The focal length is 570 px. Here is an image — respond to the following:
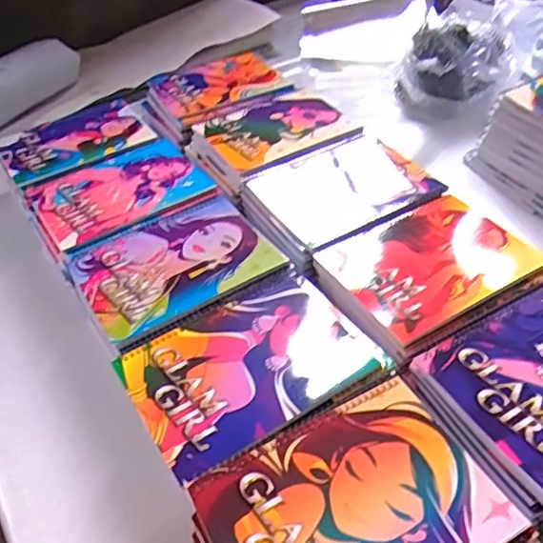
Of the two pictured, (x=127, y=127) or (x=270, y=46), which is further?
(x=270, y=46)

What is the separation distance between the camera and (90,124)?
2.624ft

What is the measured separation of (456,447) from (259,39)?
35.36 inches

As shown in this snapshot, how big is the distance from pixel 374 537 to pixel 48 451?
0.32 metres

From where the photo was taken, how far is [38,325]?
0.69 m

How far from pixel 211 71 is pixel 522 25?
565 millimetres

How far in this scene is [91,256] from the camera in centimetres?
61.6

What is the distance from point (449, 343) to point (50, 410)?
0.40 meters

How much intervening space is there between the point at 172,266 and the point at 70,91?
22.53 inches

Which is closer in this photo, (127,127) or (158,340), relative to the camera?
(158,340)

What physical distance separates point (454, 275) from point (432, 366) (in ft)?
0.39

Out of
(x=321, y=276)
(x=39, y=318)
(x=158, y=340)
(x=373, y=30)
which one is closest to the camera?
(x=158, y=340)

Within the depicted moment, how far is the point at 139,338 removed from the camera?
21.00 inches

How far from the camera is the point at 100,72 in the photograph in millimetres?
993

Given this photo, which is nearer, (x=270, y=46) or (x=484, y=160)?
(x=484, y=160)

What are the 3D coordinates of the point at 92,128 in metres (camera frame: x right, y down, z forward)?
(-0.252, -0.202, 0.796)

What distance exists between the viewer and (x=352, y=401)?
18.46 inches

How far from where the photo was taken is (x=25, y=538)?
1.578 ft

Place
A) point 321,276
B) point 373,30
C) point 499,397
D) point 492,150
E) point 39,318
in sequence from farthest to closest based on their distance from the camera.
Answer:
point 373,30, point 492,150, point 39,318, point 321,276, point 499,397

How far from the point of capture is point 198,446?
451 millimetres

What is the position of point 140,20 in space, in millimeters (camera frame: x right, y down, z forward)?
(-289, -553, 1246)

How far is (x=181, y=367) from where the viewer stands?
0.51 m

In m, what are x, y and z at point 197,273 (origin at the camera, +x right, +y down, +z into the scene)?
(-0.078, 0.003, 0.594)
